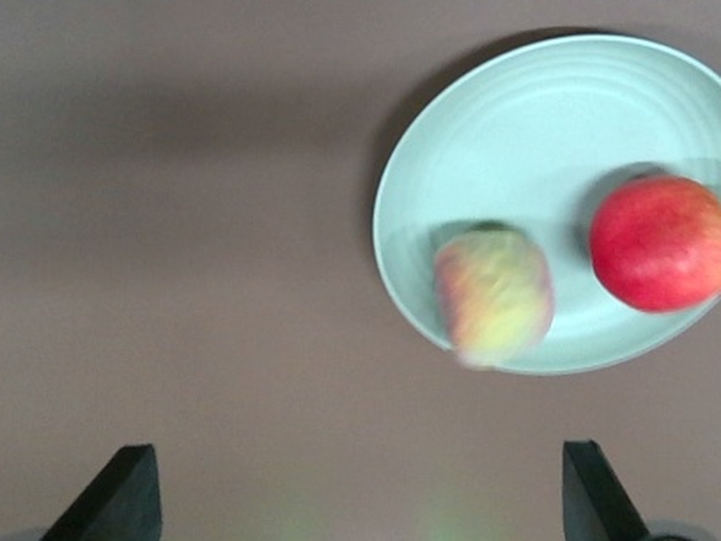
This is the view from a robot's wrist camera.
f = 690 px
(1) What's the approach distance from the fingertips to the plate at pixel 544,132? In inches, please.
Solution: Approx. 9.0 inches.
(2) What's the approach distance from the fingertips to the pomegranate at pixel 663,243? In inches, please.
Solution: Approx. 7.1 inches.
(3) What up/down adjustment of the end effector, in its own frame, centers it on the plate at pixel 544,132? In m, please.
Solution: Up by 0.074 meters.
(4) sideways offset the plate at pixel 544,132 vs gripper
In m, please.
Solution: Right by 0.090 meters.
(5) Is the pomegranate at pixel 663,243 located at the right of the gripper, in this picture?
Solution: Yes.
